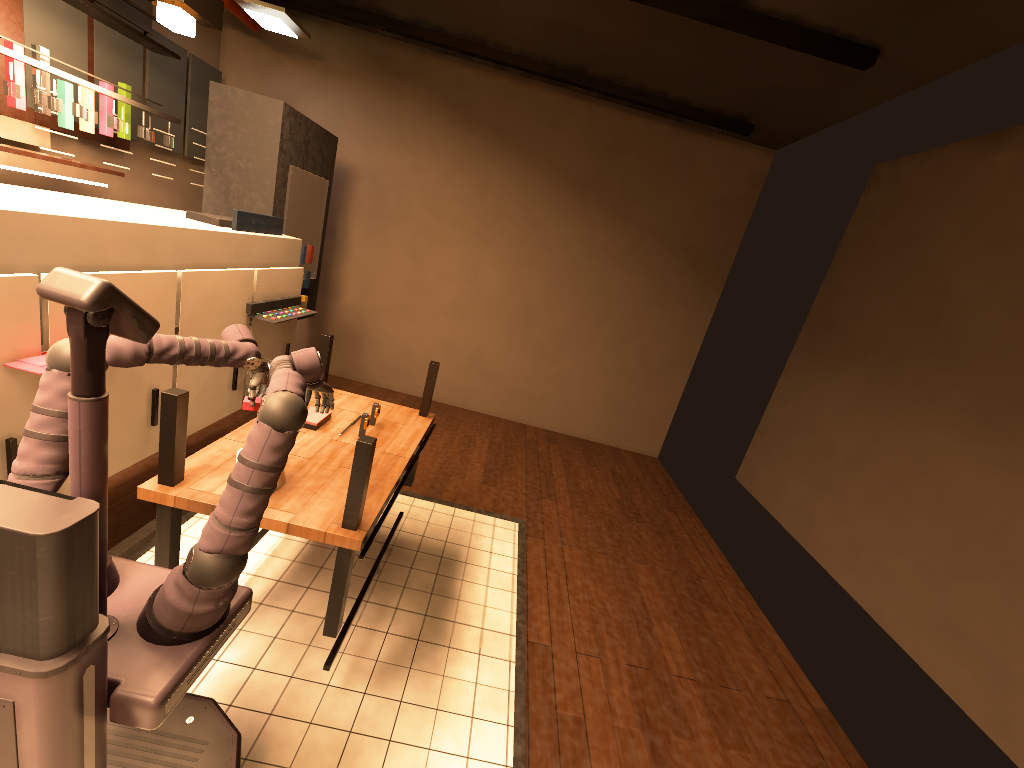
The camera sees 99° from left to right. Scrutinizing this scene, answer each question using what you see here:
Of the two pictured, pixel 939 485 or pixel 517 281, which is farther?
pixel 517 281

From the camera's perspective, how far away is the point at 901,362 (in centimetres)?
352.8

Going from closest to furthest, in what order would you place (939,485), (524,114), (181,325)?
(181,325), (939,485), (524,114)

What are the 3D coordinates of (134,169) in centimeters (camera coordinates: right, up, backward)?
(-319.7, 181.6, -368.5)

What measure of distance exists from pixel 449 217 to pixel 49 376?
13.471 ft

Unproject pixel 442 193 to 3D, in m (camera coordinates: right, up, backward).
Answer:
(-0.726, 1.990, -4.546)

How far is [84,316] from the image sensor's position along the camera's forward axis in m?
0.710

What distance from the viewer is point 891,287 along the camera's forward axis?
3806 millimetres

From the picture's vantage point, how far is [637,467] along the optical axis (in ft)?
15.848

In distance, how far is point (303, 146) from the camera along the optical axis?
329.9 centimetres

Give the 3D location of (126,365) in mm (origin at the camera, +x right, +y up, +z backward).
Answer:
(-886, 43, -1000)

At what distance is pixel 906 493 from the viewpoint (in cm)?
321.8

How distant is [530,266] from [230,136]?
278.1 cm

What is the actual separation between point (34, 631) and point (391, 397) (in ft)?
14.046

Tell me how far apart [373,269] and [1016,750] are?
581.7cm

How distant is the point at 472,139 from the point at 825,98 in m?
2.983

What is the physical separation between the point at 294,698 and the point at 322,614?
40.1 centimetres

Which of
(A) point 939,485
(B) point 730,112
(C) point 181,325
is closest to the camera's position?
(C) point 181,325

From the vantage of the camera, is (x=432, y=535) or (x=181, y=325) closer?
(x=181, y=325)

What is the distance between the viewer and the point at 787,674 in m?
2.476

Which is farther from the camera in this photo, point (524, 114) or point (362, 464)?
point (524, 114)

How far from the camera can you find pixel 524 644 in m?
2.188

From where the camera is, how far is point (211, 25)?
104.32 inches
